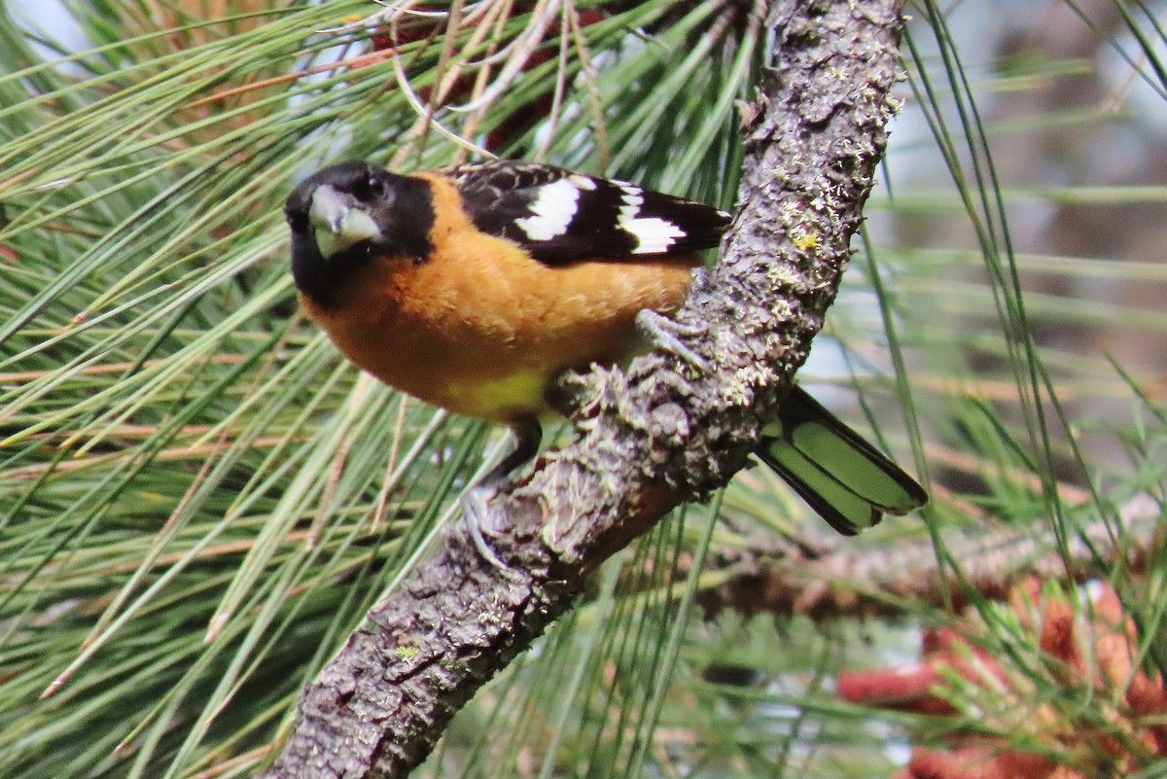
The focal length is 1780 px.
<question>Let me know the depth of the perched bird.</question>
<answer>0.403 meters</answer>
